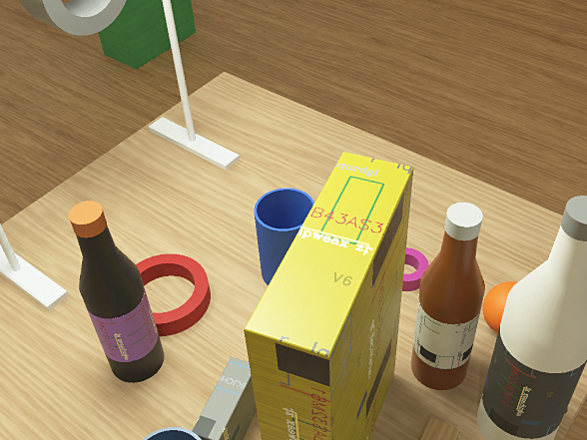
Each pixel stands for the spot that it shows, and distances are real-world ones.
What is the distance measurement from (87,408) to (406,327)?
361mm

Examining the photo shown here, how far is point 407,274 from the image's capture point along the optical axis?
84.0 centimetres

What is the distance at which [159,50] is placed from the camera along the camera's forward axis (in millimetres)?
2554

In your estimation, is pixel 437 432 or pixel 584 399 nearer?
pixel 437 432

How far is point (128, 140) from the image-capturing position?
1.08 metres

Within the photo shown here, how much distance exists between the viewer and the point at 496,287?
78.1 cm

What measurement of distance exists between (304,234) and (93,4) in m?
0.42

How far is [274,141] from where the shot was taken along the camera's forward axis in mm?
1062

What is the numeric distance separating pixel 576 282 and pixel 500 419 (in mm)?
188

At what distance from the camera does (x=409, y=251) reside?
86.6 cm

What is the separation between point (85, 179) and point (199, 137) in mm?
176

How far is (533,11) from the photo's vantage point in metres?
2.66

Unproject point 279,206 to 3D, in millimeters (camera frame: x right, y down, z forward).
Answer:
(-17, -17, 843)

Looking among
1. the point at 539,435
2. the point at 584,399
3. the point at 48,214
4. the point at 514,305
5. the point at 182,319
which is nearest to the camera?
the point at 514,305

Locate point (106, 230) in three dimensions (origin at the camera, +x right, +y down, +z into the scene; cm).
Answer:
(-17.1, 1.0, 64.6)

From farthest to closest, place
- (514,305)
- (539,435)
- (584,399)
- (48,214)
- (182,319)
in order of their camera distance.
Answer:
(48,214) → (182,319) → (584,399) → (539,435) → (514,305)

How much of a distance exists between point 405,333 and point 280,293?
14.33 inches

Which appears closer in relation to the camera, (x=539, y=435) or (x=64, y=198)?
(x=539, y=435)

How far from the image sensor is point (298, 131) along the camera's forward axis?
107.6 cm

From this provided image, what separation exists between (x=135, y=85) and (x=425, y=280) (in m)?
1.97

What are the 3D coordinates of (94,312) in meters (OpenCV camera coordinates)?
(-0.194, 0.091, 0.693)

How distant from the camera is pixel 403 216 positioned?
1.880 ft

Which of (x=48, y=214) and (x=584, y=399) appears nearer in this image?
(x=584, y=399)
